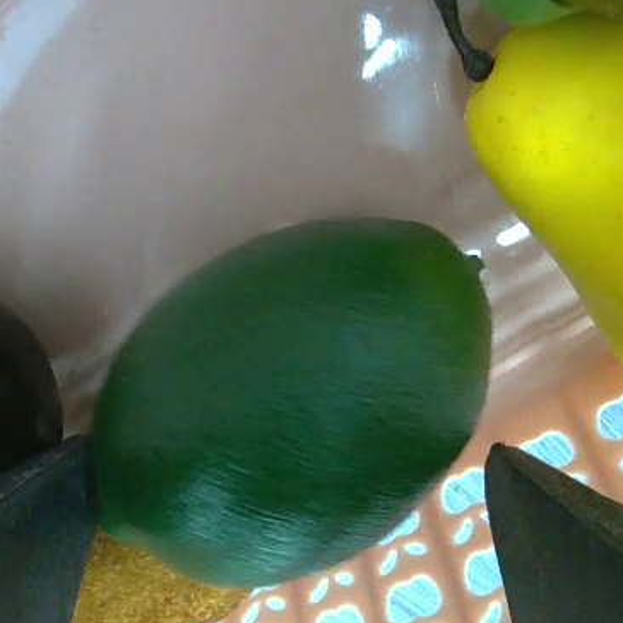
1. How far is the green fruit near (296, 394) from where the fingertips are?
I estimate 1.4 inches.
